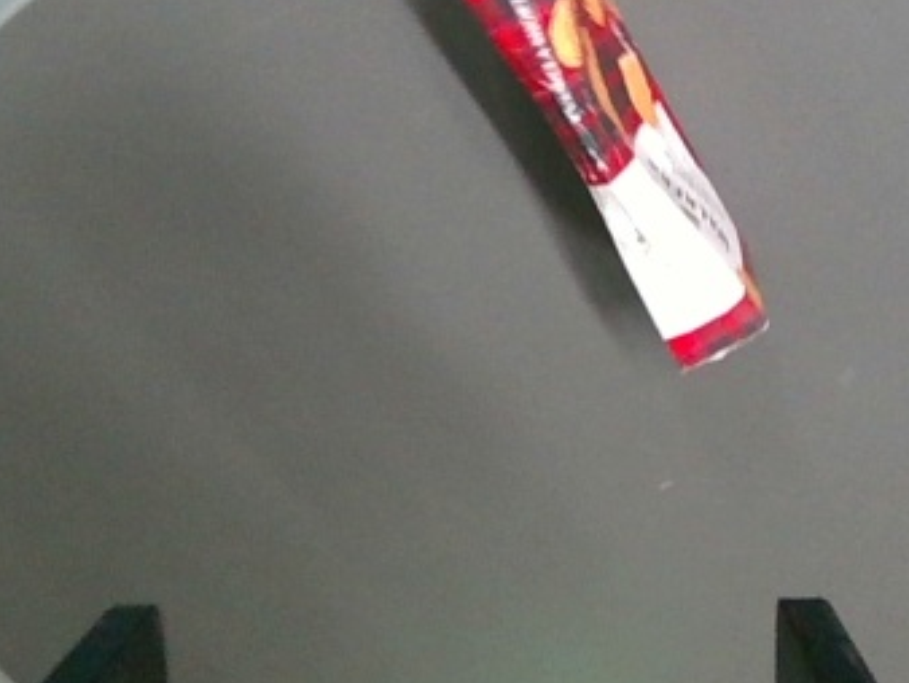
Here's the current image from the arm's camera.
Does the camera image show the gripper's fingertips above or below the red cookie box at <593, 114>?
Below.
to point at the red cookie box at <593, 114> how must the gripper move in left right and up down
3.4cm right, 7.4cm up.
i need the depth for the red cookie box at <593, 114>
Around 39.6cm.
